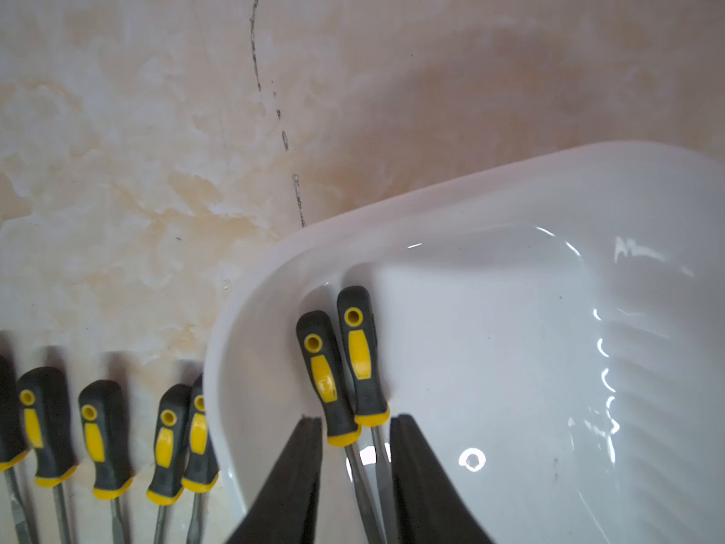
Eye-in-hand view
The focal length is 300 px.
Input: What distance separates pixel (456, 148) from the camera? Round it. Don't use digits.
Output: six inches
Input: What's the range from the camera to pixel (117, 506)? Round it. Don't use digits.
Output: seven inches
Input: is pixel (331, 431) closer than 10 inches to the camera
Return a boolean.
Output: true
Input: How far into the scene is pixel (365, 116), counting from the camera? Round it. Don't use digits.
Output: six inches
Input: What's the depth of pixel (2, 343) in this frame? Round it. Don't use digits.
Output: six inches
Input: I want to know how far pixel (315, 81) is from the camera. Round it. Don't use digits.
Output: six inches
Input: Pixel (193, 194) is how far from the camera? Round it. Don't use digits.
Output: six inches
